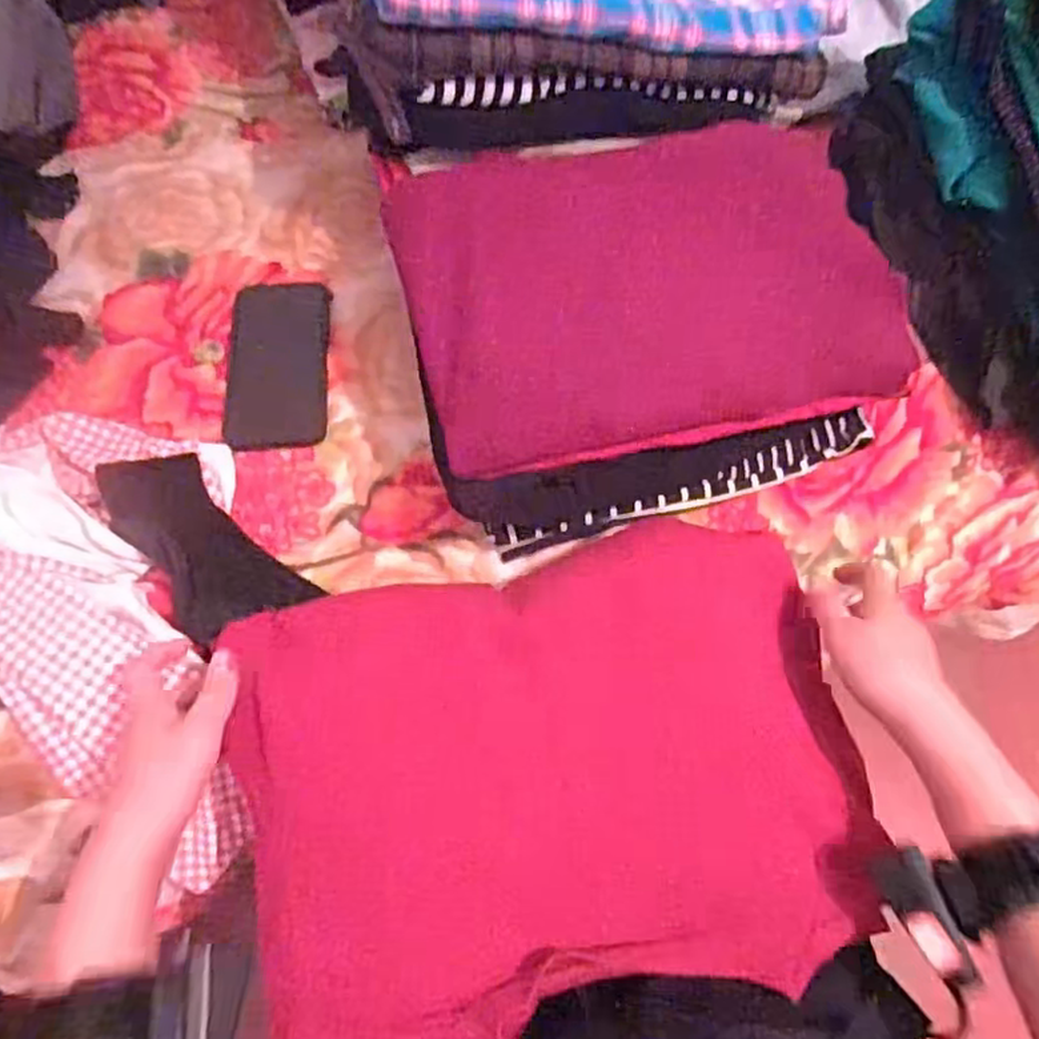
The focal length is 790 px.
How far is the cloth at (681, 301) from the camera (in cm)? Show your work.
Edge pixels: (414, 339), (883, 255)
True span parallel to the image plane ≈ 33.0 cm
Span in the image = √((883 - 414)² + (339 - 255)²) = 476 px
Depth = focal length × true span / span in the image = 790 × 33.0 / 476 = 54.8 cm
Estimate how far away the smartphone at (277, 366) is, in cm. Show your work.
Edge pixels: (279, 283), (274, 450)
True span parallel to the image plane ≈ 13.9 cm
Span in the image = √((279 - 274)² + (450 - 283)²) = 167 px
Depth = focal length × true span / span in the image = 790 × 13.9 / 167 = 65.8 cm
